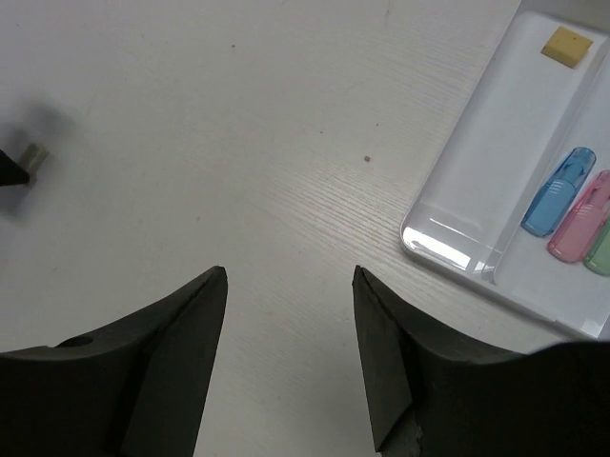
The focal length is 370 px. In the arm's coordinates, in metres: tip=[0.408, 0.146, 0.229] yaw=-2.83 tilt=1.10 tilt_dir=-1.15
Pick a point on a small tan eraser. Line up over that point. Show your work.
Small tan eraser: pixel (566, 47)
Spot straight below the gripper: (346, 294)
Offset right in the image ≈ 0.205 m
Offset up in the image ≈ 0.220 m
Image right, in the arm's axes = (cos(yaw), sin(yaw)) = (cos(-2.83), sin(-2.83)) = (-0.952, -0.307)
Image up, in the arm's axes = (-sin(yaw), cos(yaw)) = (0.307, -0.952)
Move = offset right * image right + offset up * image up = 0.205 * (-0.952, -0.307) + 0.220 * (0.307, -0.952) = (-0.128, -0.272) m
Goal = tip + move = (0.408, 0.146) + (-0.128, -0.272) = (0.280, -0.126) m
Length of the move = sqrt((-0.128)^2 + (-0.272)^2) = 0.301 m
Already lined up (within 0.02 m)? 0.301 >= 0.02, so no
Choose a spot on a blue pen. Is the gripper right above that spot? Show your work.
Blue pen: pixel (554, 199)
Spot straight below the gripper: (346, 294)
Offset right in the image ≈ 0.181 m
Offset up in the image ≈ 0.078 m
Image right, in the arm's axes = (cos(yaw), sin(yaw)) = (cos(-2.83), sin(-2.83)) = (-0.952, -0.307)
Image up, in the arm's axes = (-sin(yaw), cos(yaw)) = (0.307, -0.952)
Move = offset right * image right + offset up * image up = 0.181 * (-0.952, -0.307) + 0.078 * (0.307, -0.952) = (-0.148, -0.130) m
Goal = tip + move = (0.408, 0.146) + (-0.148, -0.130) = (0.260, 0.016) m
Length of the move = sqrt((-0.148)^2 + (-0.130)^2) = 0.197 m
Lined up (within 0.02 m)? 0.197 >= 0.02, so no
